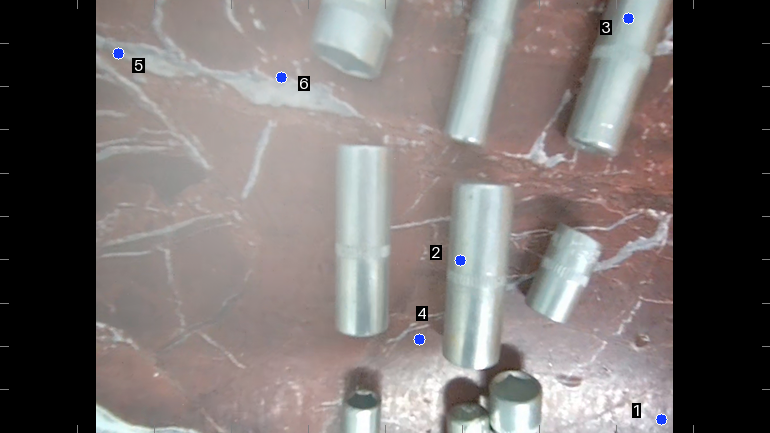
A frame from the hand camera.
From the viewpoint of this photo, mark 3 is 105 millimetres away.
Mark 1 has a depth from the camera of 131 millimetres.
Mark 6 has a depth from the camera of 121 millimetres.
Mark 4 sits 130 millimetres from the camera.
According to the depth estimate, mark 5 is 122 millimetres from the camera.
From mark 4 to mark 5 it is 110 millimetres.
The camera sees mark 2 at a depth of 113 millimetres.
